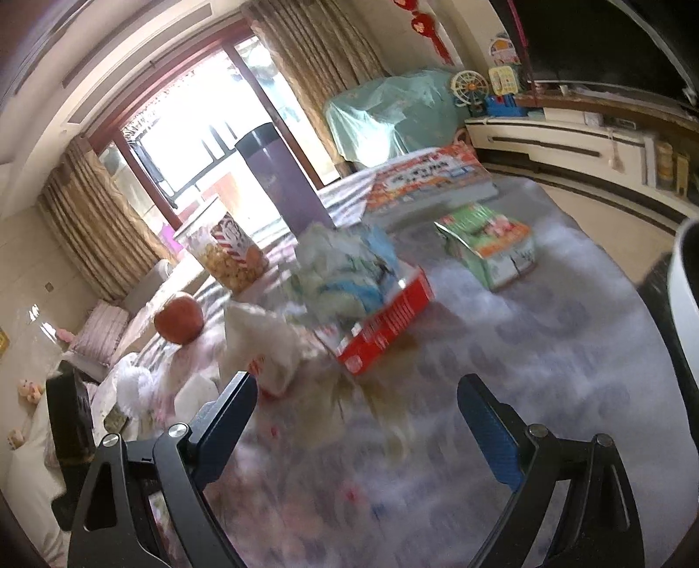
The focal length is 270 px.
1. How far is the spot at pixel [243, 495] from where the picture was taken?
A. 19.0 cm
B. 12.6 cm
B.
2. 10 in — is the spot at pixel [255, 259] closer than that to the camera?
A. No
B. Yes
A.
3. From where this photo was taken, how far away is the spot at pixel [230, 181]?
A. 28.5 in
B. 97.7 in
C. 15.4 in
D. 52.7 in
B.
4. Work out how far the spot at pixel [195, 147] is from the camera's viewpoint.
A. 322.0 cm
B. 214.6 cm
B.
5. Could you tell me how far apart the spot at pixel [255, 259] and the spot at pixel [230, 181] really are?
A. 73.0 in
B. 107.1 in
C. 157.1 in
B.
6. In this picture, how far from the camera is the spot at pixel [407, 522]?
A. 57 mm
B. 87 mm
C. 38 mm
B.
